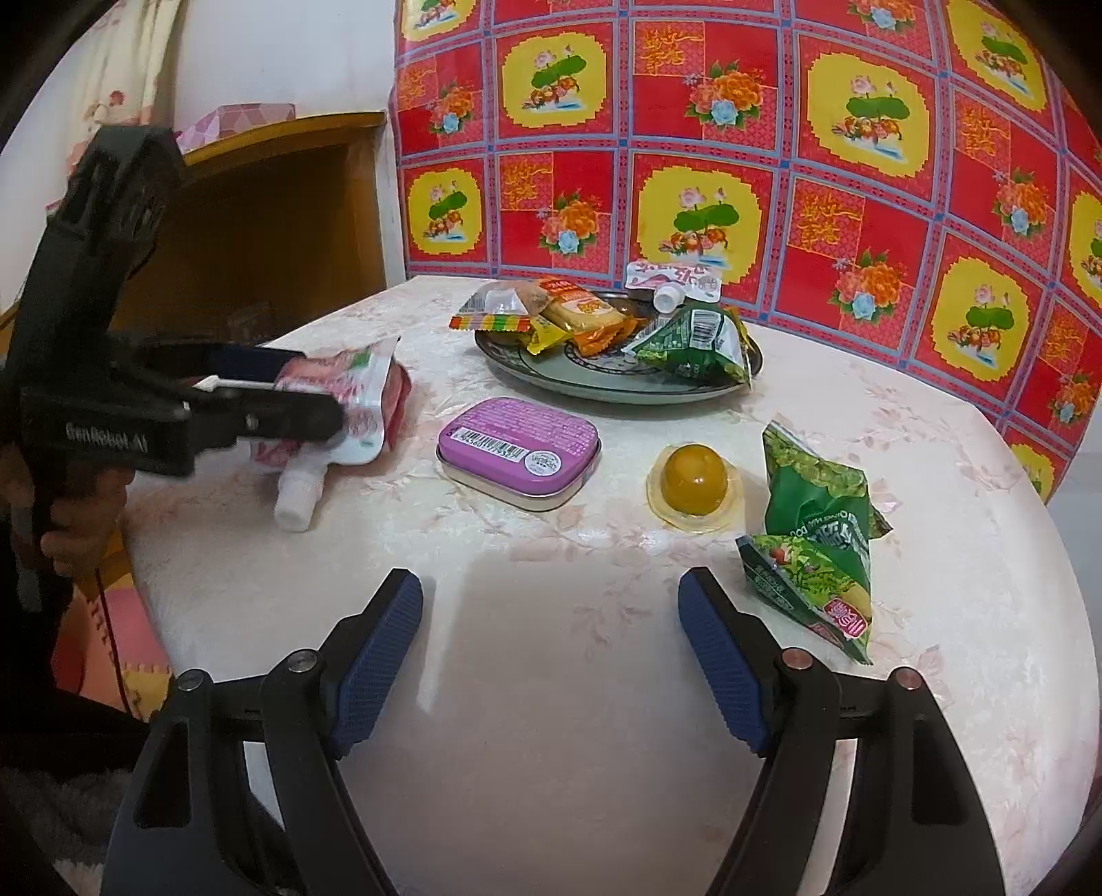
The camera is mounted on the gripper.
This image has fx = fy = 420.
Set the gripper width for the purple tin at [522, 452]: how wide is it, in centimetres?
roughly 6.0 cm
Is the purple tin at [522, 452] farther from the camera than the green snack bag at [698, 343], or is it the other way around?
the green snack bag
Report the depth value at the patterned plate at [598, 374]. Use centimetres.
roughly 23.2 cm
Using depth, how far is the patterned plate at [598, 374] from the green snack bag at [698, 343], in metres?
roughly 0.060 m
